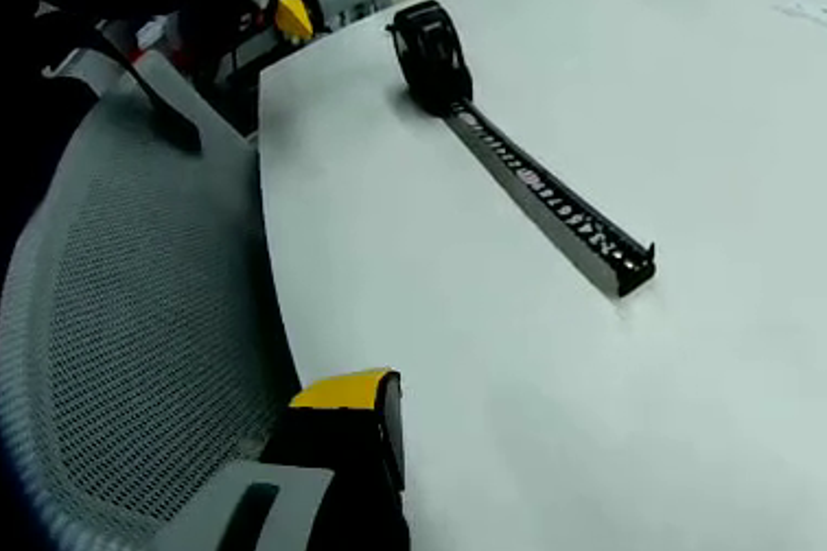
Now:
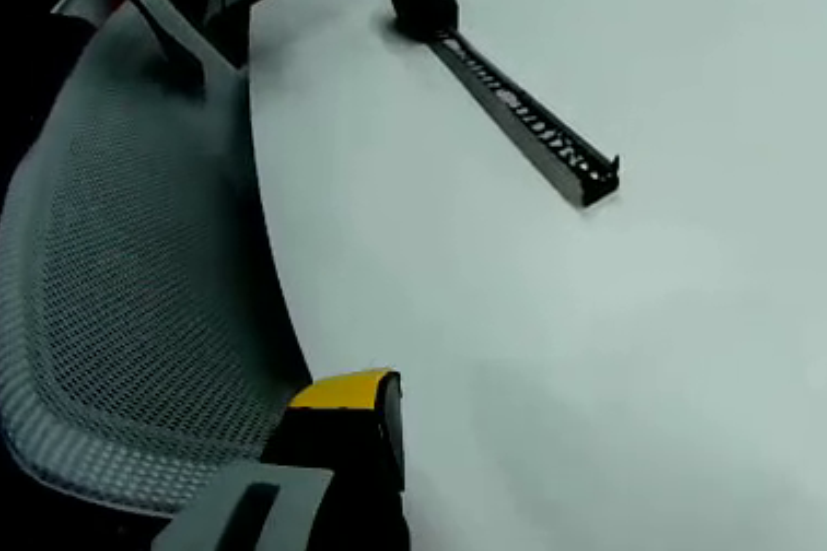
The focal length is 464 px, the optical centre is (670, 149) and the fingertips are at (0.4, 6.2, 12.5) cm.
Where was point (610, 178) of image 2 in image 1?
[646, 266]
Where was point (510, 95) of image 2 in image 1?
[532, 174]
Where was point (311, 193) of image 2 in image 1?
[328, 278]
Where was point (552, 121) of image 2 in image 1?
[579, 204]
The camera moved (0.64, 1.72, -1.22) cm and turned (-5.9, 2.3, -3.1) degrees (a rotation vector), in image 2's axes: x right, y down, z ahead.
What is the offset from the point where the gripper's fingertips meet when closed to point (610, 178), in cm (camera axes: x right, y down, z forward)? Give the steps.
In image 1: (646, 266)
Lens distortion: small
Corrected for the turn = (646, 266) rotated by (5.9, -2.3, 3.1) degrees = (623, 215)
Parallax in y = 215 - 178 = 37 px
Pixels from centre = 215 - 149 = 66 px
Depth = (focal length * move down - pixels from centre * move ahead) / parallax = (464 * 1.72 - 66 * (-1.22)) / 37 = (798.08 - (-80.52)) / 37 = 878.6 / 37 = 23.7 cm
Right of the camera = (x - centre x) * depth / focal length = (610 - 670) * 23.7 / 464 = -3.1 cm
Down from the camera = (y - centre y) * depth / focal length = (178 - 149) * 23.7 / 464 = 1.5 cm
Offset = (right, down, depth) - fingertips = (-3.1, 1.5, 23.7) - (0.4, 6.2, 12.5) = (-3.5, -4.7, 11.2) cm
Between the fingers? no
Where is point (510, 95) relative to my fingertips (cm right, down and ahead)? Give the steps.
In image 1: (532, 174)
Lens distortion: too large to triangulate
Estimated depth: about 29.0 cm
Right of the camera: about -10.5 cm
Down from the camera: about -3.6 cm
Offset = (right, down, depth) - fingertips = (-10.5, -3.6, 29.0) - (0.4, 6.2, 12.5) = (-10.9, -9.8, 16.5) cm
Between the fingers? no
